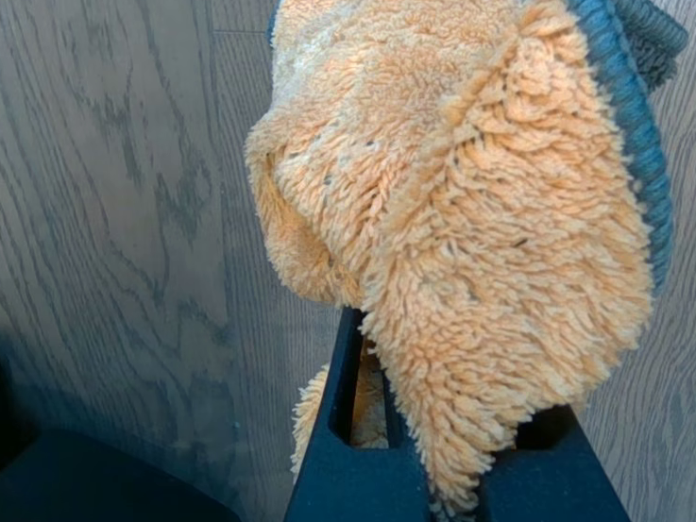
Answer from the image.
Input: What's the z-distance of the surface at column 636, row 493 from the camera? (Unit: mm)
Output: 520 mm.
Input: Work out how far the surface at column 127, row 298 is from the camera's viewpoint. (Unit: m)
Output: 0.470 m.
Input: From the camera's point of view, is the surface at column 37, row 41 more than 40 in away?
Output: No.
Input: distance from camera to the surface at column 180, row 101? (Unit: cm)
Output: 40.4 cm.
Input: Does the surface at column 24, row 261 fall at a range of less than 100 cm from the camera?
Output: Yes.
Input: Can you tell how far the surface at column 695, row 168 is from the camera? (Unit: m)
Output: 0.396 m.
